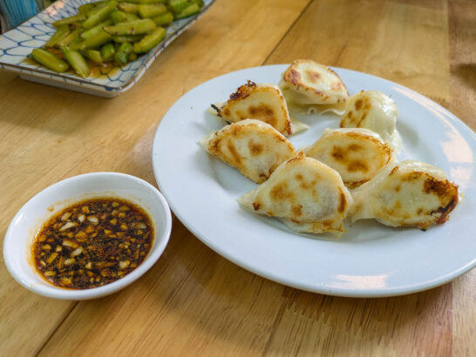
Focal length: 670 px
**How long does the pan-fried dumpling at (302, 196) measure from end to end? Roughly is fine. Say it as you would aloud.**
seventy-nine millimetres

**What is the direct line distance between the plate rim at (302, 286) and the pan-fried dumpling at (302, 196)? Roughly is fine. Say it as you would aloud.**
seventy-seven millimetres

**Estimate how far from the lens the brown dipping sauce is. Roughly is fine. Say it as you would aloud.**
four hundred thirty-three millimetres

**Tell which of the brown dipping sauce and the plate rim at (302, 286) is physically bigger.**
the plate rim

